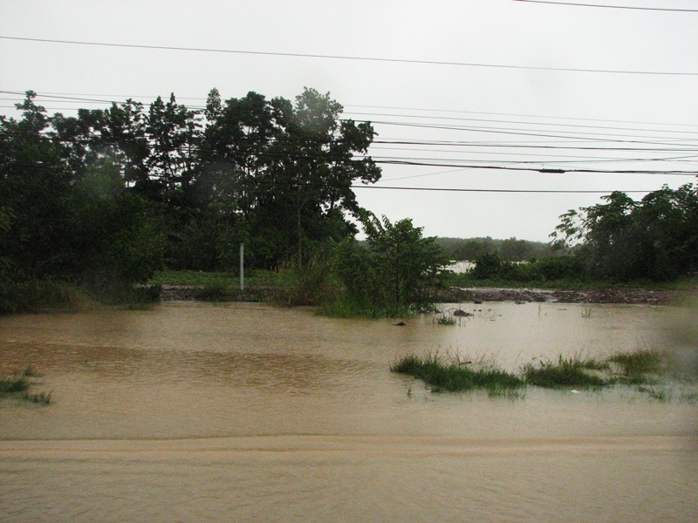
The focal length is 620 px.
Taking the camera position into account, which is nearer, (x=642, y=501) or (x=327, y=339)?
(x=642, y=501)

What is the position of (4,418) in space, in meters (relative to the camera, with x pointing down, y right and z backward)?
(1.72, -3.76, -6.75)

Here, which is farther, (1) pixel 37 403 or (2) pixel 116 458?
(1) pixel 37 403

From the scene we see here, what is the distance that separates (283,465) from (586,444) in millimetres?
3249

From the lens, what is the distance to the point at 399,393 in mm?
8562

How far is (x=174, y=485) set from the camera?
5117mm

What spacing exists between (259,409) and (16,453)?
2.71 meters

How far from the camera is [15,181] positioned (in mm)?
18062

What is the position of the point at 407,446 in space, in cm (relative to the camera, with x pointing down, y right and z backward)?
(189, 60, -632)

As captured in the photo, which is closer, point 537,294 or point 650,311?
point 650,311

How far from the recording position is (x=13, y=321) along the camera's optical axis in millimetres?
15469

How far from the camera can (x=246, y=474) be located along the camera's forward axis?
540cm

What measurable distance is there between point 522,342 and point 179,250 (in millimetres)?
27655

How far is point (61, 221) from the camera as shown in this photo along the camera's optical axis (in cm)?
1909

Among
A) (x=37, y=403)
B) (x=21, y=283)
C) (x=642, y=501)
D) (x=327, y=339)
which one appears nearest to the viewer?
(x=642, y=501)

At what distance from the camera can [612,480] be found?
5578 millimetres

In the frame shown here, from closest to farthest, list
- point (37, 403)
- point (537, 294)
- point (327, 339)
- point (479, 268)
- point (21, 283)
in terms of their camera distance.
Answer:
point (37, 403) < point (327, 339) < point (21, 283) < point (537, 294) < point (479, 268)

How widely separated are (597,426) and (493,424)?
1.21 meters

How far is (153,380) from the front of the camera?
9.01m

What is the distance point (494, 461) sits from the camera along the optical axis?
236 inches

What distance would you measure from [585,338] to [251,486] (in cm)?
1132

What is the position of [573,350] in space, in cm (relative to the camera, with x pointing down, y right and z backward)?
(183, 459, -1266)

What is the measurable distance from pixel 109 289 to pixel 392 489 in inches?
668
